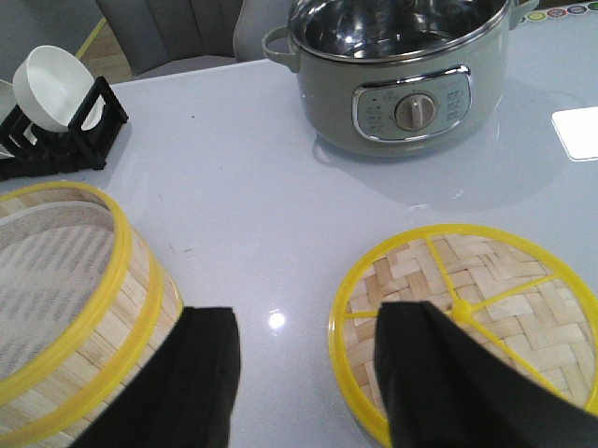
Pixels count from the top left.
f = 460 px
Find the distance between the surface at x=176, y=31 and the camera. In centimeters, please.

142.4 cm

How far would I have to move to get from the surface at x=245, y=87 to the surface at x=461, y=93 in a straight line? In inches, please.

14.5 in

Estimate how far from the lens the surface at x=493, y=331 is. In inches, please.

13.9 in

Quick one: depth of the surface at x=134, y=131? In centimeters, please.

70.6 cm

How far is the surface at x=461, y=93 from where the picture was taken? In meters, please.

0.464 m

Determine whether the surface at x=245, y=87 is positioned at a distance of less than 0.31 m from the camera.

no

